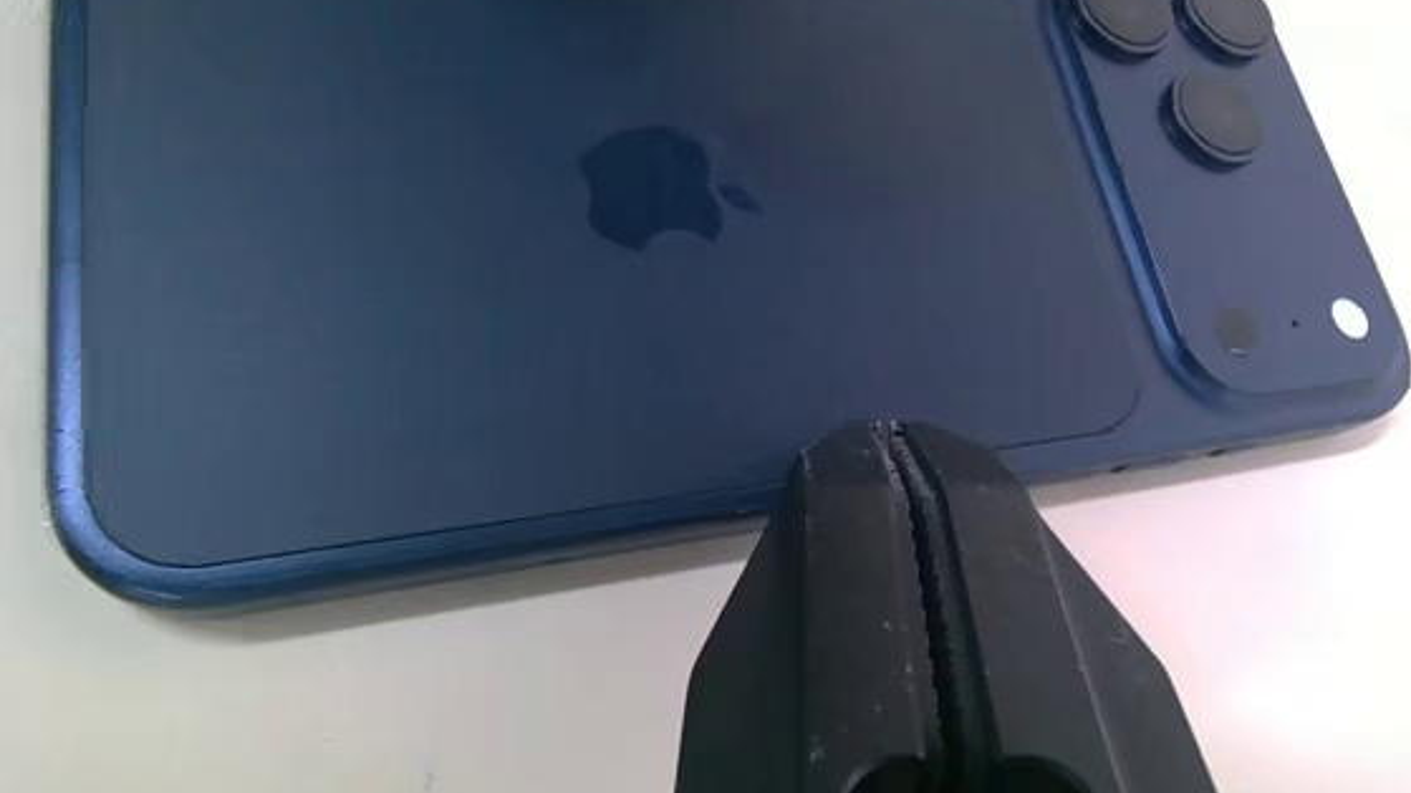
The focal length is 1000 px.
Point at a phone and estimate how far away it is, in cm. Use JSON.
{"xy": [609, 238], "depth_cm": 10.4}
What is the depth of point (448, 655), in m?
0.10
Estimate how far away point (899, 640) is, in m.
0.06
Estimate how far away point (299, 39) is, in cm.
10.3
